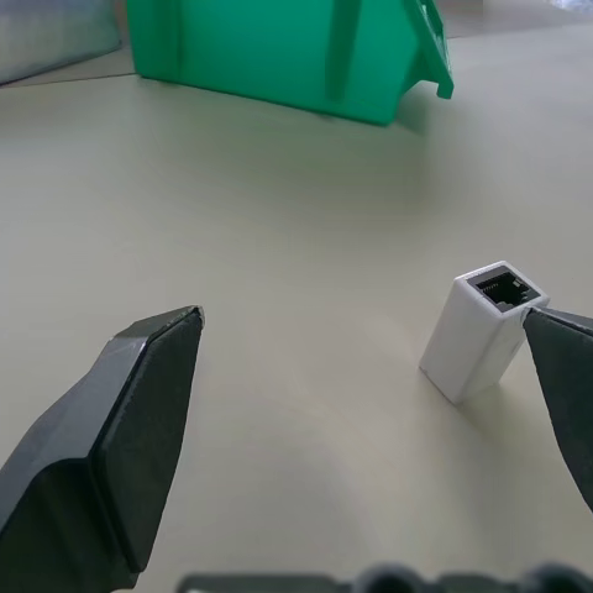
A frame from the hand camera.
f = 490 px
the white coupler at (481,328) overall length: 4 cm
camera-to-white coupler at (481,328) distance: 12 cm
